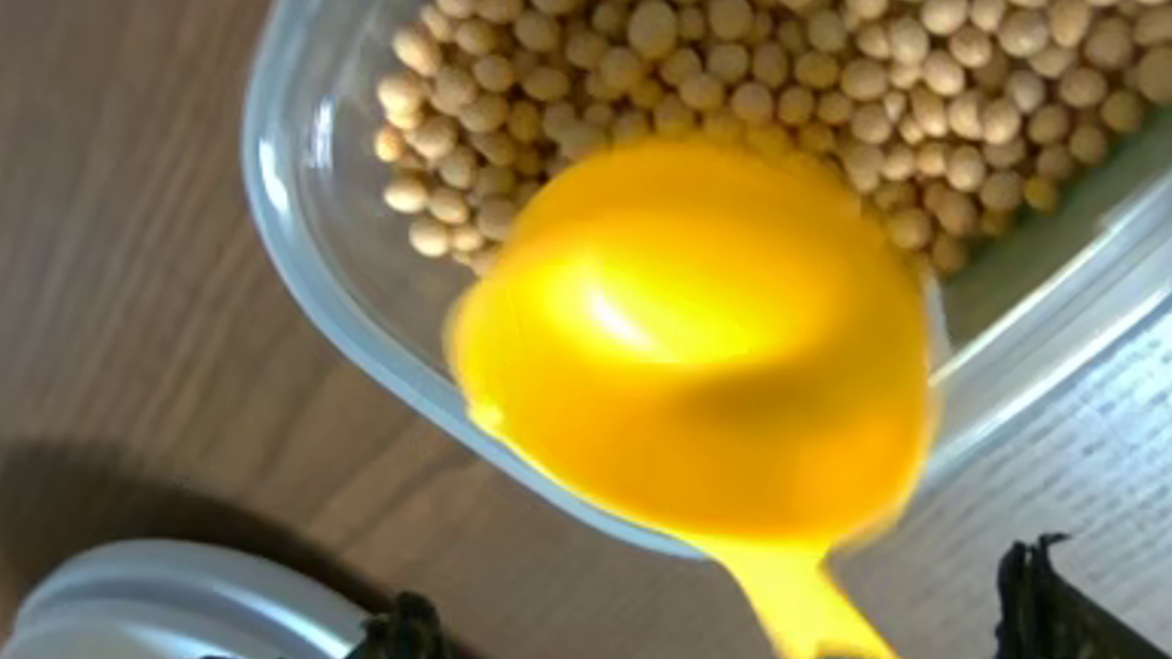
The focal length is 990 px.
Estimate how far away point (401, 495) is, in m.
0.282
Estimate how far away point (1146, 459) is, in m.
0.229
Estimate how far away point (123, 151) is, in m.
0.240
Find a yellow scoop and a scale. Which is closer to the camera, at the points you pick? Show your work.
Yellow scoop: at (685, 343), depth ≈ 14.0 cm
Scale: at (157, 602), depth ≈ 28.0 cm
Comparison: 14.0 < 28.0
Closer to the camera: yellow scoop
